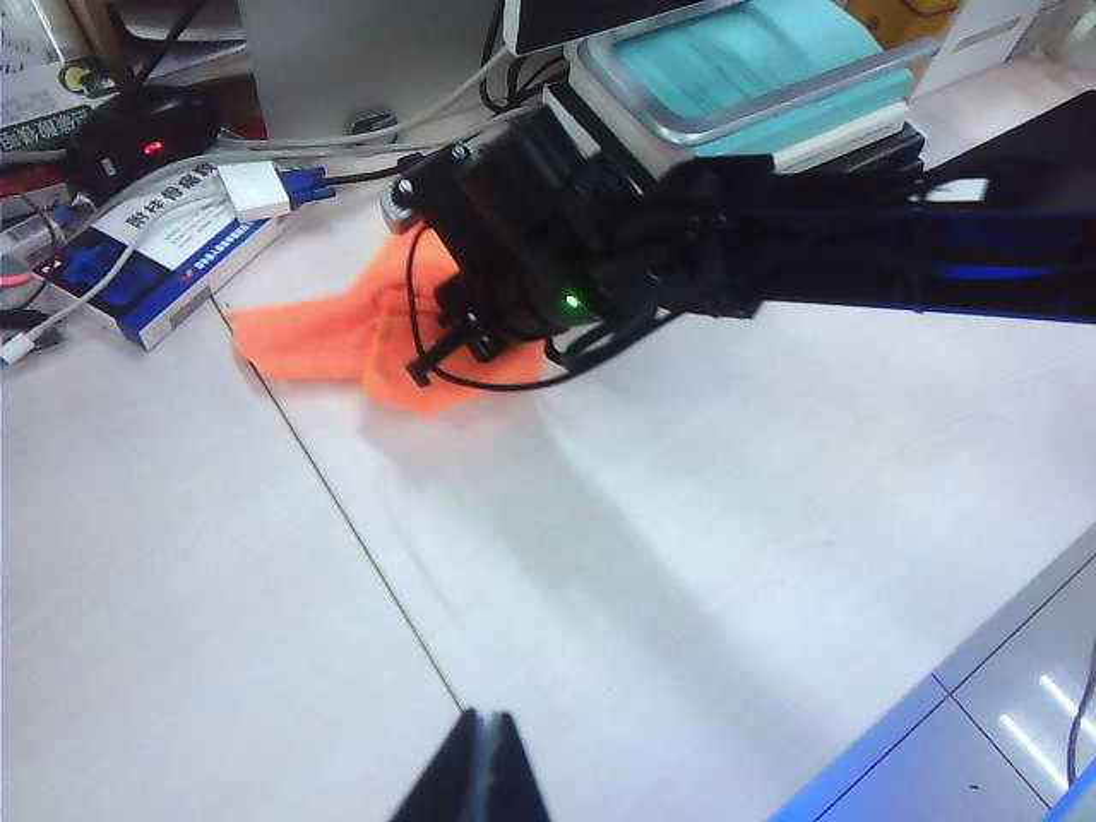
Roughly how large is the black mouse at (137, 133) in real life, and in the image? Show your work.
Real size ~ 11.3 cm
Edges: (66, 168), (209, 99)
Size in the image = sqrt((209 - 66)**2 + (168 - 99)**2) = 159 px
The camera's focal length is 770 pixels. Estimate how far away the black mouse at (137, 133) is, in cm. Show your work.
Depth = focal length * real size / size in the image = 770 * 11.3 / 159 = 54.7 cm
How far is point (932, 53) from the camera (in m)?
0.712
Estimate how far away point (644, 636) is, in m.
0.486
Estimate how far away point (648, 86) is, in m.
0.619
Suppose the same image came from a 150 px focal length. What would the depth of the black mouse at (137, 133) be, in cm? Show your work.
Depth = focal length * real size / size in the image = 150 * 11.3 / 159 = 10.7 cm
